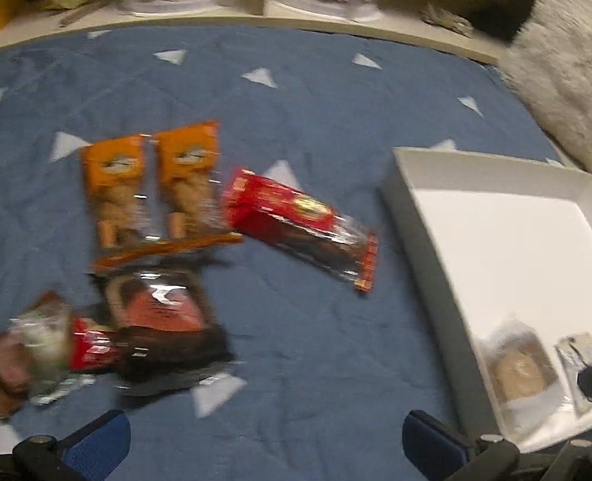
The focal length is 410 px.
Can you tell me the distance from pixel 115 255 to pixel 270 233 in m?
0.12

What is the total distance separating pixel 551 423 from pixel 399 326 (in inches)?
6.52

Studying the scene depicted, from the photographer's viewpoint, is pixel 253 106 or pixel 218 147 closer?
pixel 218 147

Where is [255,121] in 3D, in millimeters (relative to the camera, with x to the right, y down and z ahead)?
(-38, -122, 405)

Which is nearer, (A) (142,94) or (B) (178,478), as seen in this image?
(B) (178,478)

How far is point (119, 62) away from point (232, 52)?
0.14 meters

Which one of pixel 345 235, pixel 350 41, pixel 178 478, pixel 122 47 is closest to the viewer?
pixel 178 478

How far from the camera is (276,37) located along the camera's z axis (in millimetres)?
516

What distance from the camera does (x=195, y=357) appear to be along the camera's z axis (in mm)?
233

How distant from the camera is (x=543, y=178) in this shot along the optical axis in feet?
1.41

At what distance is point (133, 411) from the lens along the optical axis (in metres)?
0.23

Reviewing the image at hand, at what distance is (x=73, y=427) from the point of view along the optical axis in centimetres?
20.8

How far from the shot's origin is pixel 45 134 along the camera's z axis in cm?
34.0

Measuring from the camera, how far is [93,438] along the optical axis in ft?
0.32

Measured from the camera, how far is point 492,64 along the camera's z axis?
653 millimetres

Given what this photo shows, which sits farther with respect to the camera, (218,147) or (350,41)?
(350,41)

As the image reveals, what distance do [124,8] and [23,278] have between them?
47.4cm

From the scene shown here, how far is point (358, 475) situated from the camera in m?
0.23

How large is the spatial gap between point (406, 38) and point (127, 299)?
1.978ft

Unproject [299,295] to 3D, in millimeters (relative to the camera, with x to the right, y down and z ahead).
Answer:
(2, 42, 310)

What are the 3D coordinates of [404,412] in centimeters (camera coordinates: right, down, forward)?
(7.9, 11.9, 26.6)

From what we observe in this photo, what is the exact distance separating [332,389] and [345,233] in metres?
0.12

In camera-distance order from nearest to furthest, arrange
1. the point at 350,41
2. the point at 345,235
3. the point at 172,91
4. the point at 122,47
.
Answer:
the point at 345,235, the point at 172,91, the point at 122,47, the point at 350,41
